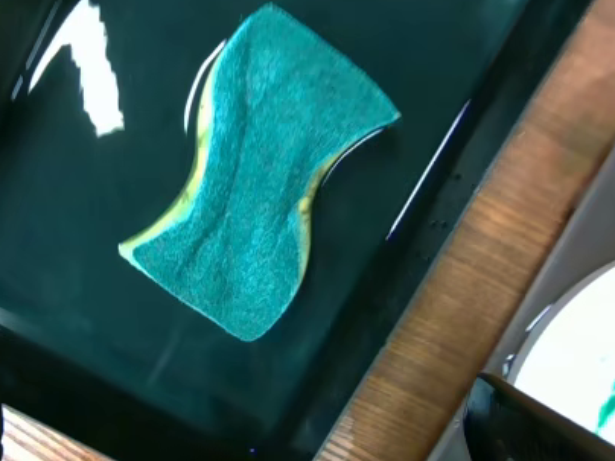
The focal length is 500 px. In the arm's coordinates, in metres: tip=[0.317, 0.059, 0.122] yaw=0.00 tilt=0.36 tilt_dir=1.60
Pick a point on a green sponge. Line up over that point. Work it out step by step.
Green sponge: at (291, 104)
Where the gripper would land: (234, 290)
Offset right in the image ≈ 0.020 m
Offset up in the image ≈ 0.071 m
Image right, in the arm's axes = (cos(yaw), sin(yaw)) = (cos(0.00), sin(0.00)) = (1.000, 0.000)
Image up, in the arm's axes = (-sin(yaw), cos(yaw)) = (0.000, 1.000)
Move = offset right × image right + offset up × image up = 0.020 × (1.000, 0.000) + 0.071 × (0.000, 1.000) = (0.020, 0.071) m
Goal = tip + move = (0.317, 0.059) + (0.020, 0.071) = (0.337, 0.130) m
Distance to move = √(0.020² + 0.071²) = 0.074 m
Already lined up (within 0.02 m)? 0.074 ≥ 0.02, so no
